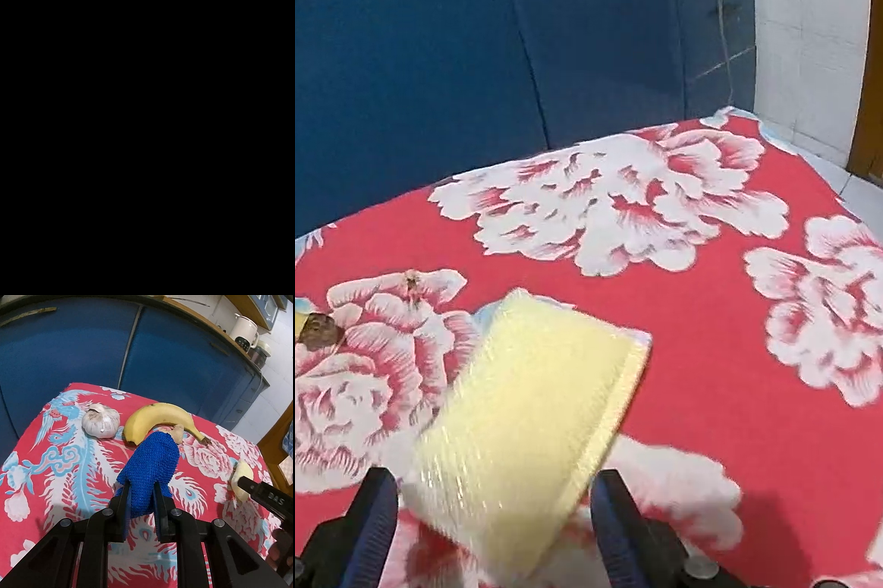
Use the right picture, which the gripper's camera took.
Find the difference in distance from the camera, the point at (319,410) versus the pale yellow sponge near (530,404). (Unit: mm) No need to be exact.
~25 millimetres
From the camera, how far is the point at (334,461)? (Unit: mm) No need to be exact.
~147 millimetres
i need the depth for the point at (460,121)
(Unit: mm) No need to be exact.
~534 millimetres
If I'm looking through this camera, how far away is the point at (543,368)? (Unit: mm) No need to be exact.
~144 millimetres
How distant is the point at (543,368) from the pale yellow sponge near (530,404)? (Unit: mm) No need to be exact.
~12 millimetres
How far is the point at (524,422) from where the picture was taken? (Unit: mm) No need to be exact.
~135 millimetres
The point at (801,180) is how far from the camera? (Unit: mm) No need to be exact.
~228 millimetres
